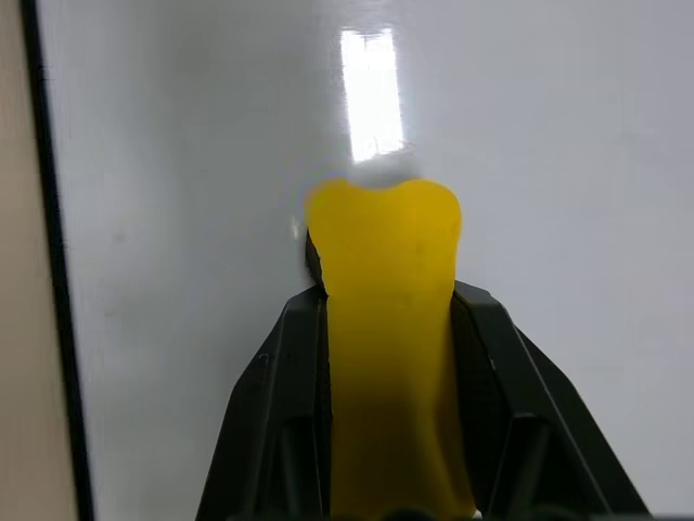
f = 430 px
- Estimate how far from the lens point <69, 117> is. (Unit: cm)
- Approx. 10.5 cm
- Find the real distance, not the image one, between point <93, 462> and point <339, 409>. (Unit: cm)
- Approx. 8.0 cm
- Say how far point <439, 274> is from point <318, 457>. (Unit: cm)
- Approx. 4.0 cm
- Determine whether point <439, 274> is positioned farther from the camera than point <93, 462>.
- No
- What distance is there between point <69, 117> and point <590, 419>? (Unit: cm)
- Approx. 12.6 cm
